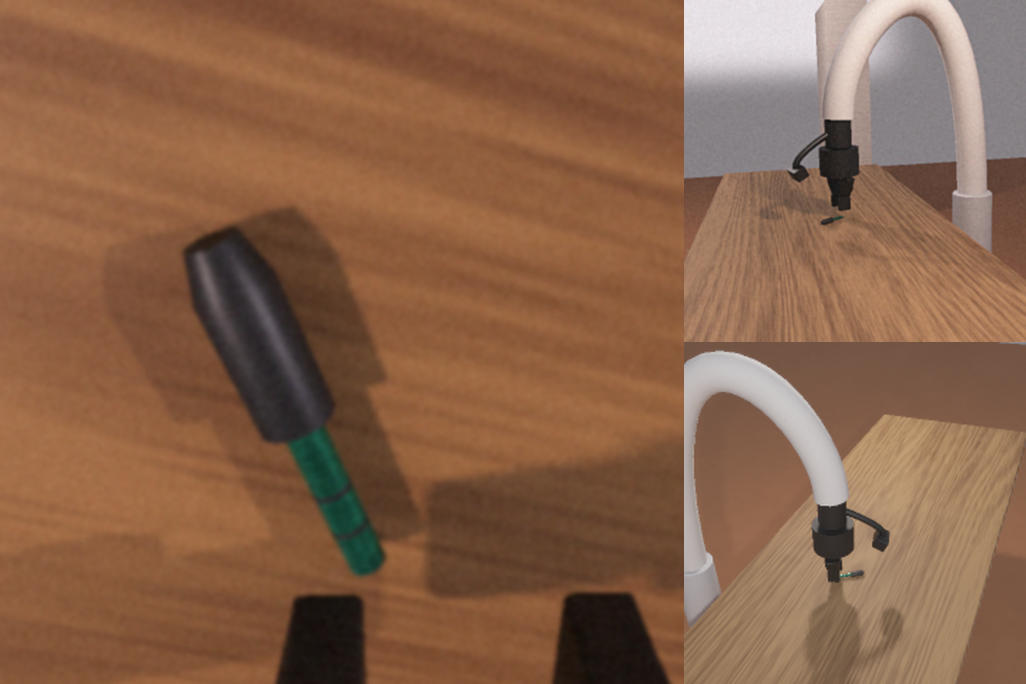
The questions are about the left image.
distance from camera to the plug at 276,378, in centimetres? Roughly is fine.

Depth: 10 centimetres.

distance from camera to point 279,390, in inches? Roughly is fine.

The depth is 4 inches.

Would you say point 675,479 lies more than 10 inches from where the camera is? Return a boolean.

False

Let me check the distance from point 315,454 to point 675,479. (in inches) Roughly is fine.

Close to 2 inches.

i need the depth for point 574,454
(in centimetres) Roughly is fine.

Depth: 12 centimetres.

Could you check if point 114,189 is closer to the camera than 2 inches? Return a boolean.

False

